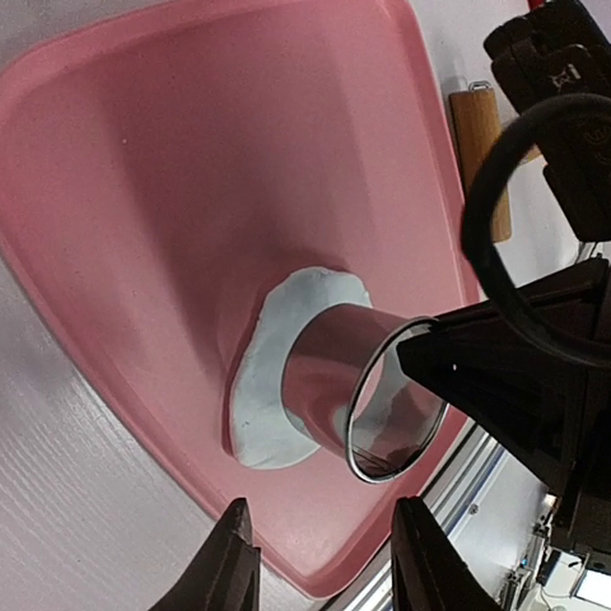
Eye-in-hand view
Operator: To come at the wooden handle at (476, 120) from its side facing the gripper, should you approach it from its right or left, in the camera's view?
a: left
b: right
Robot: a
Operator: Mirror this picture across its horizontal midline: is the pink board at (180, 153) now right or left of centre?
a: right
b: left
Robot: b
